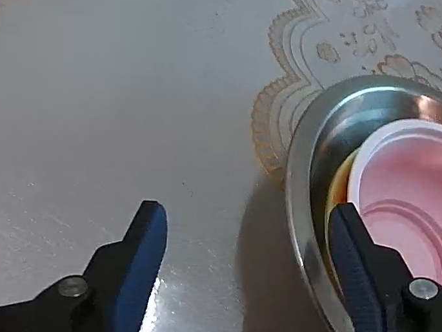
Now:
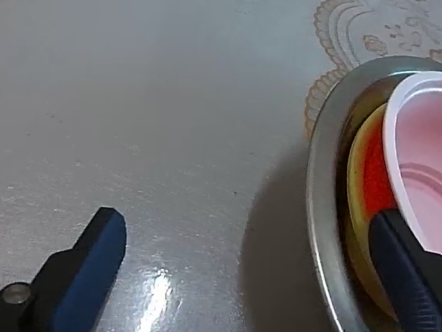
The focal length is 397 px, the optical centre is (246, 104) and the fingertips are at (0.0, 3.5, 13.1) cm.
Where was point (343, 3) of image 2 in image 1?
[299, 15]
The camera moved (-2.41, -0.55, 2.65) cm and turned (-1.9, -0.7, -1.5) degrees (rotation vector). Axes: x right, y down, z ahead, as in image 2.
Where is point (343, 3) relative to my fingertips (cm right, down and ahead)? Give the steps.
In image 1: (299, 15)
Lens distortion: too large to triangulate
Estimated depth: about 29.3 cm
Right of the camera: about 7.5 cm
Down from the camera: about -7.8 cm
Offset = (right, down, depth) - fingertips = (7.5, -7.8, 29.3) - (0.0, 3.5, 13.1) = (7.5, -11.3, 16.2) cm
Is that point where the fingertips would close? no
